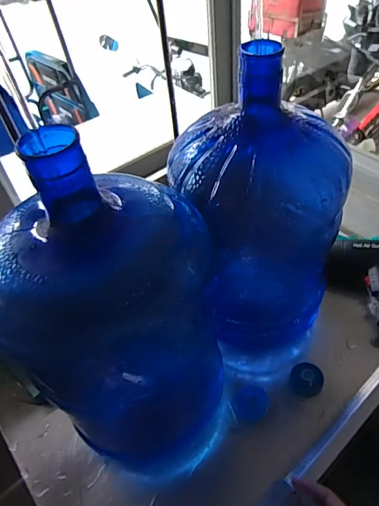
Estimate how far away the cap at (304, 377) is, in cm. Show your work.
Endpoints: (288, 379), (324, 379)
Physical span ~ 6.3 cm
Span in pixels = 324 - 288 = 36 px
Focal length ~ 390 px
Distance = focal length * physical span / span in pixels = 390 * 6.3 / 36 = 68.2 cm
